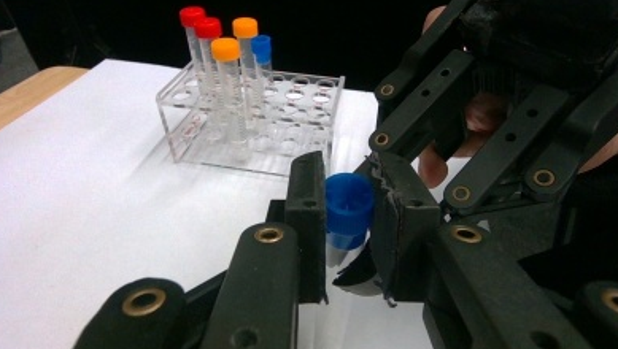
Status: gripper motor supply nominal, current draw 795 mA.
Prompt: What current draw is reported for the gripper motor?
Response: 795 mA

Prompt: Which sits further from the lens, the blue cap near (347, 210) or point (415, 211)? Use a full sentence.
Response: Between point (415, 211) and the blue cap near (347, 210), the one lying at greater depth is the blue cap near (347, 210).

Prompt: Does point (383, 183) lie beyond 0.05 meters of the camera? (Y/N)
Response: Y

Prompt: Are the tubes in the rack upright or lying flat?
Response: They are upright.

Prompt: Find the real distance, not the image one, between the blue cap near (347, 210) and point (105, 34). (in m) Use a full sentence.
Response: The real-world distance between the blue cap near (347, 210) and point (105, 34) is approximately 1.471 meters.

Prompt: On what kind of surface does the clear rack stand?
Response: The clear rack stands on a flat white surface.

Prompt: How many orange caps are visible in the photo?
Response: There are two orange caps visible.

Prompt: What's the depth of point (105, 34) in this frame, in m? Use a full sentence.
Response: The depth at point (105, 34) is 1.252 meters.

